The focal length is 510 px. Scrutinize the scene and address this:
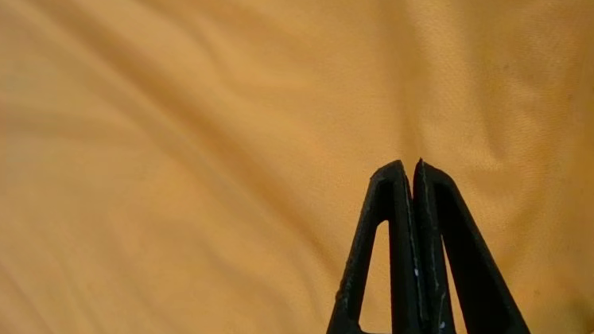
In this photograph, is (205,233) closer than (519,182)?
No

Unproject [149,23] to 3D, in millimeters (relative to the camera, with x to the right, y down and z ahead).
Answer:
(-62, -61, 235)

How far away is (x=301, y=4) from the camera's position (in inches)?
7.46

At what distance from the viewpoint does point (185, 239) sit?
238mm

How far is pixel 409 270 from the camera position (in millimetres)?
91

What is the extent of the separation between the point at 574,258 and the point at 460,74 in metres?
0.069

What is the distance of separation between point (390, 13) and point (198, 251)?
0.133 meters

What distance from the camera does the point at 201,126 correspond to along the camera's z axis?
0.225 metres

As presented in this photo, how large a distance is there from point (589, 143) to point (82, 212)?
0.209 m

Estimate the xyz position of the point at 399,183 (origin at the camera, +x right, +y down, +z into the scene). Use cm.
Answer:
(2.2, 0.4, 10.7)

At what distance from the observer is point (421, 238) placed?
0.098 metres

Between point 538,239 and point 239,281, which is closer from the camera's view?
point 538,239

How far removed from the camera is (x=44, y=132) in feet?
0.798

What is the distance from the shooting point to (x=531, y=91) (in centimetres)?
15.1

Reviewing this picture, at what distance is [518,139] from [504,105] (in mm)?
12

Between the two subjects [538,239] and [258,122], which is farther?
[258,122]

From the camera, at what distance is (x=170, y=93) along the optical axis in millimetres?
229
